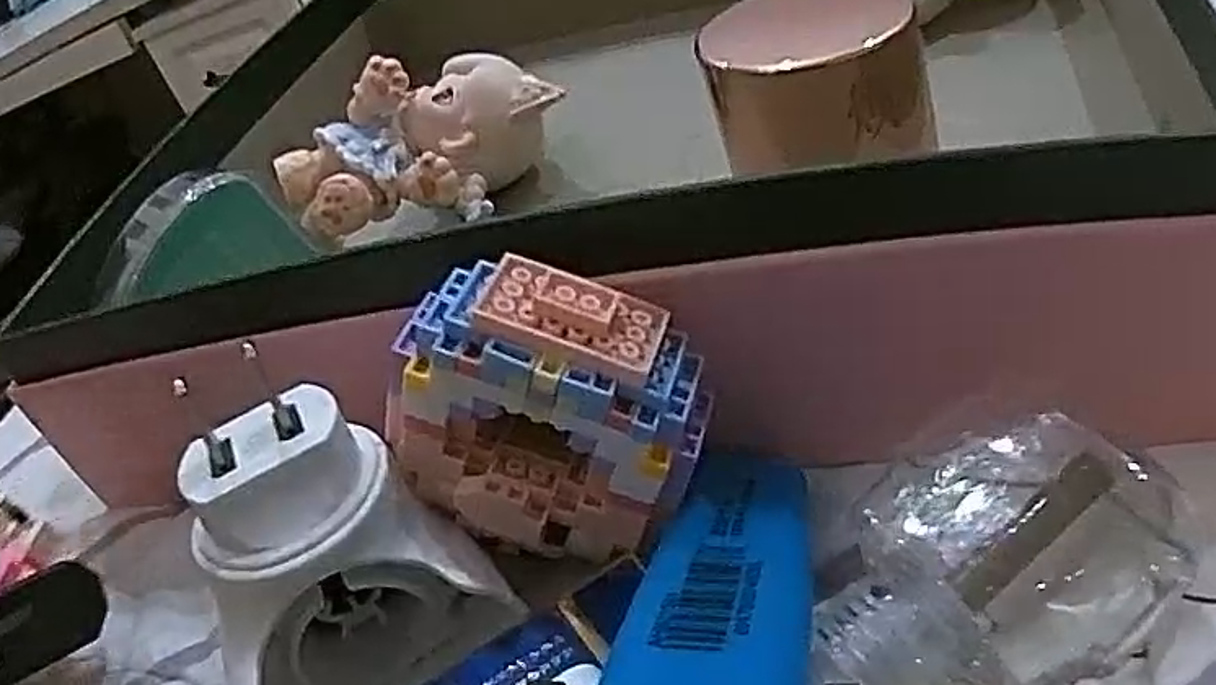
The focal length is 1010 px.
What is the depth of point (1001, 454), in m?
0.152
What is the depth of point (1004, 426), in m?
0.156
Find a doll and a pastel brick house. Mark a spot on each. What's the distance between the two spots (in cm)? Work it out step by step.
Doll: pixel (422, 139), depth ≈ 26.0 cm
Pastel brick house: pixel (553, 408), depth ≈ 14.7 cm
Gap across the image ≈ 9.6 cm
Depth gap = 26.0 − 14.7 = 11.3 cm
Distance = √(gap across the image² + depth gap²) = √(9.6² + 11.3²) = 14.8 cm
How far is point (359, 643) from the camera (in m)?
0.154
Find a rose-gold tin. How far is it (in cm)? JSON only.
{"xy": [814, 82], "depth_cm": 17.8}
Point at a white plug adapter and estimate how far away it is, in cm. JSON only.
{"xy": [317, 555], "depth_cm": 14.5}
